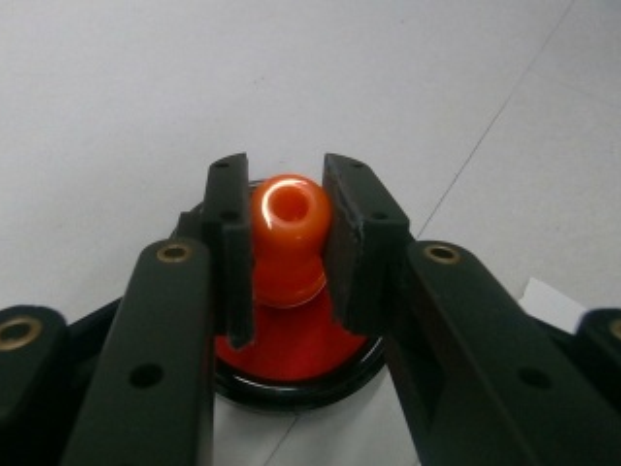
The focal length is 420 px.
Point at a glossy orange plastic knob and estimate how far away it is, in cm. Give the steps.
Position in the image: (288, 199)
Endpoints: (290, 175), (290, 305)
Size in the image = 305 - 175 = 130 px
Physical size: about 3.1 cm
Depth = focal length * physical size / size in the image = 420 * 3.1 / 130 = 10.0 cm
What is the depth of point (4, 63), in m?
0.175
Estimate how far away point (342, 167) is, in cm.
9.7
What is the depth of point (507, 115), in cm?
16.9
